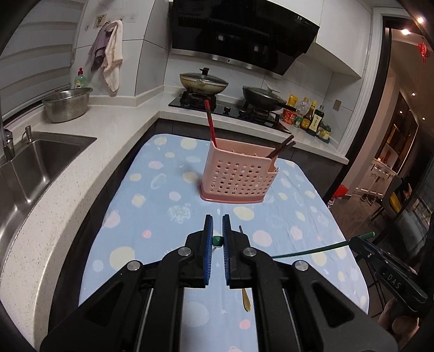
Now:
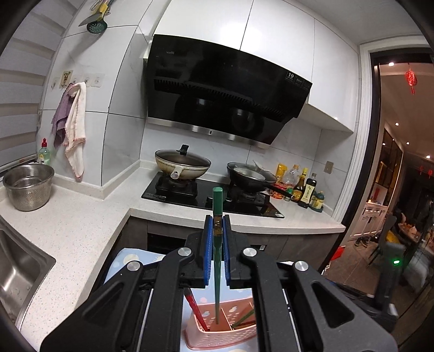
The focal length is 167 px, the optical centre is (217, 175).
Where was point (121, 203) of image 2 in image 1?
[151, 109]
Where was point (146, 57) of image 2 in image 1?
[171, 0]
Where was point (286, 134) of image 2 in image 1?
[299, 70]
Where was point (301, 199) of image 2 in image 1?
[309, 127]
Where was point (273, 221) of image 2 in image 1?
[281, 133]
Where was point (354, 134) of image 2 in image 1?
[361, 79]
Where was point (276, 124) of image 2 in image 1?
[288, 58]
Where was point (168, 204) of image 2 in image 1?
[191, 110]
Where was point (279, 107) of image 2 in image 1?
[289, 43]
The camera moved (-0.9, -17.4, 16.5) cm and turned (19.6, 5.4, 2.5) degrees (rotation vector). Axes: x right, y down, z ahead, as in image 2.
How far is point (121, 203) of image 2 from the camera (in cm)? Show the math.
In image 1: (151, 109)
Lens distortion: too large to triangulate
Estimated depth ≈ 60.8 cm
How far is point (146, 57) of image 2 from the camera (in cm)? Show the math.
In image 1: (171, 0)
Lens distortion: too large to triangulate
Estimated depth ≈ 63.0 cm
